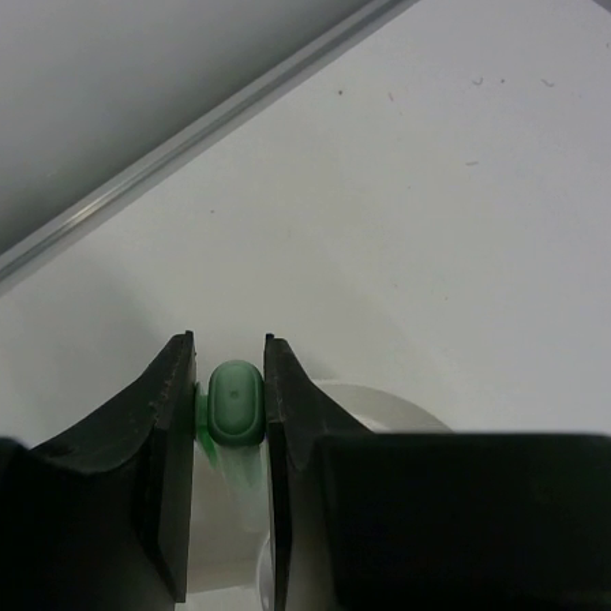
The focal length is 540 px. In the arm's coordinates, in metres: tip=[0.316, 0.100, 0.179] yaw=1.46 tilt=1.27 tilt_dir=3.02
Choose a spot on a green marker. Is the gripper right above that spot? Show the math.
Green marker: at (235, 403)
Going straight down, the gripper lands at: (237, 433)
Error right in the image ~ 0.001 m
Error up in the image ~ -0.019 m (as if seen from straight overhead; perspective puts the point's pixel above the landing spot)
Image right, in the arm's axes = (cos(yaw), sin(yaw)) = (cos(1.46), sin(1.46)) = (0.111, 0.994)
Image up, in the arm's axes = (-sin(yaw), cos(yaw)) = (-0.994, 0.111)
Move = error right * image right + error up * image up = 0.001 * (0.111, 0.994) + (-0.019) * (-0.994, 0.111) = (0.019, -0.001) m
New position = tip + move = (0.316, 0.100) + (0.019, -0.001) = (0.335, 0.099) m
Distance to move = sqrt(0.019**2 + (-0.001)**2) = 0.019 m
Lined up (within 0.02 m)? 0.019 < 0.02, so yes
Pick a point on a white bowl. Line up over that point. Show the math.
White bowl: at (390, 408)
Going straight down, the gripper lands at: (237, 433)
Error right in the image ~ 0.067 m
Error up in the image ~ -0.002 m
Image right, in the arm's axes = (cos(yaw), sin(yaw)) = (cos(1.46), sin(1.46)) = (0.111, 0.994)
Image up, in the arm's axes = (-sin(yaw), cos(yaw)) = (-0.994, 0.111)
Move = error right * image right + error up * image up = 0.067 * (0.111, 0.994) + (-0.002) * (-0.994, 0.111) = (0.009, 0.066) m
New position = tip + move = (0.316, 0.100) + (0.009, 0.066) = (0.325, 0.166) m
Distance to move = sqrt(0.009**2 + 0.066**2) = 0.067 m
Lined up to begin with (within 0.02 m)? 0.067 >= 0.02, so no
